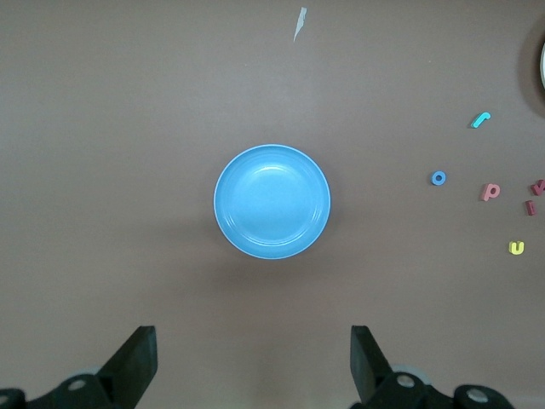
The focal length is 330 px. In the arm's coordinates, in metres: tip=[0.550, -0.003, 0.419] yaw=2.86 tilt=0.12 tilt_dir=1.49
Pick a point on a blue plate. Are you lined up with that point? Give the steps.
Blue plate: pixel (272, 201)
Going straight down, the gripper lands at: (263, 195)
Offset right in the picture ~ 0.016 m
Offset up in the picture ~ -0.011 m
Picture right, in the arm's axes = (cos(yaw), sin(yaw)) = (cos(2.86), sin(2.86)) = (-0.961, 0.278)
Picture up, in the arm's axes = (-sin(yaw), cos(yaw)) = (-0.278, -0.961)
Move = offset right * picture right + offset up * picture up = 0.016 * (-0.961, 0.278) + (-0.011) * (-0.278, -0.961) = (-0.012, 0.015) m
New position = tip + move = (0.550, -0.003) + (-0.012, 0.015) = (0.538, 0.012) m
Length of the move = sqrt((-0.012)**2 + 0.015**2) = 0.019 m
Lined up (within 0.02 m)? 0.019 < 0.02, so yes
